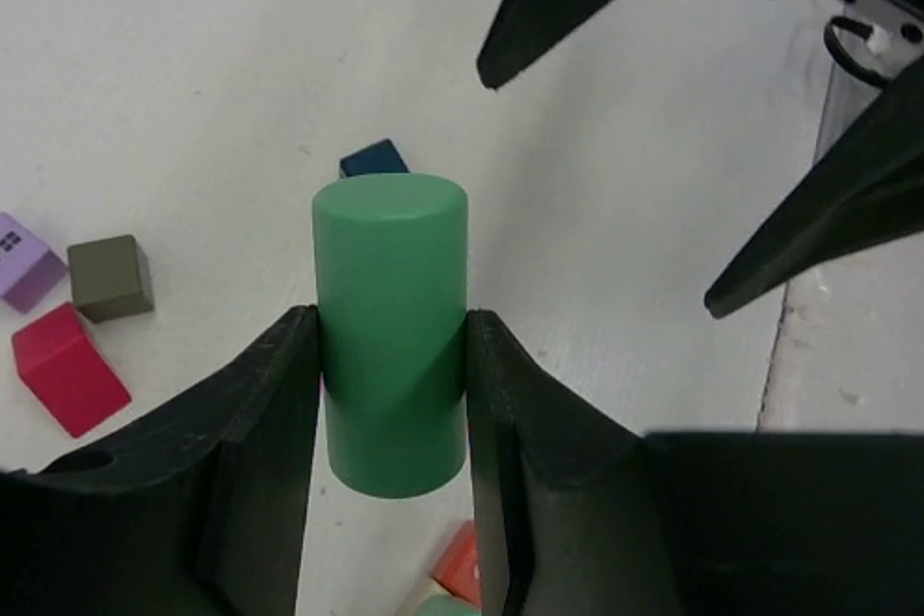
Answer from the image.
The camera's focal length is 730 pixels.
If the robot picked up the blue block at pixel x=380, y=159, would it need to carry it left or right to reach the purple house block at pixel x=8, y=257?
left

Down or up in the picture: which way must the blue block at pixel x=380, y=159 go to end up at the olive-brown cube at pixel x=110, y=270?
down

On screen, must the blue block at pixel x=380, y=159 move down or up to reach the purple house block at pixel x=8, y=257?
down

